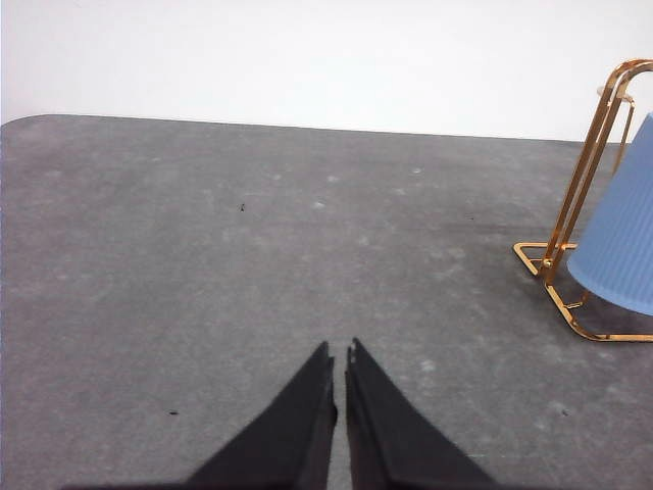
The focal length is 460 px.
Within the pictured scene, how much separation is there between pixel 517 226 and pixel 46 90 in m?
0.660

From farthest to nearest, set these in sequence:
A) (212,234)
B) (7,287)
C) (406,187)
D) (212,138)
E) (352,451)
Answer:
(212,138) > (406,187) > (212,234) > (7,287) > (352,451)

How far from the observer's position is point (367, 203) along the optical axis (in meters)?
0.493

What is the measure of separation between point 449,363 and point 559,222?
151 mm

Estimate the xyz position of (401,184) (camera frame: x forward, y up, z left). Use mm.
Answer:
(544, 71, -72)

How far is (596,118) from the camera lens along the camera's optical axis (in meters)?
0.315

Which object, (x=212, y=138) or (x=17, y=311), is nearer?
(x=17, y=311)

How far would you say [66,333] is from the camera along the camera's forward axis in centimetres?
29.6

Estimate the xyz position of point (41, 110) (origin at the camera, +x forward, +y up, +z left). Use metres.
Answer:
(0.677, 0.194, 0.434)

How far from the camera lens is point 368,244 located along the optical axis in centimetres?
41.9

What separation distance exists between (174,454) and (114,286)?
0.516 ft

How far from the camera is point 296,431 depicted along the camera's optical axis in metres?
0.082

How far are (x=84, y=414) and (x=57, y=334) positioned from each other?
73 millimetres

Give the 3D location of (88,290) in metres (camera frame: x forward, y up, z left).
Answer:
(0.335, -0.033, 0.181)

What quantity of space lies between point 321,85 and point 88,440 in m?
0.562

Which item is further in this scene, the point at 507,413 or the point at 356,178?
the point at 356,178

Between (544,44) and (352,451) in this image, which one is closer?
(352,451)

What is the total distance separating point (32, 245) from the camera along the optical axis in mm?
380

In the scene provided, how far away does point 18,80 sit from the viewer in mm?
654

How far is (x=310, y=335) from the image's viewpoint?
0.310 meters

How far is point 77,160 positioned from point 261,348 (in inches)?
15.09

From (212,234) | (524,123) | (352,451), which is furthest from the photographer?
(524,123)

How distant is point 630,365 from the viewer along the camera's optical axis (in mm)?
307
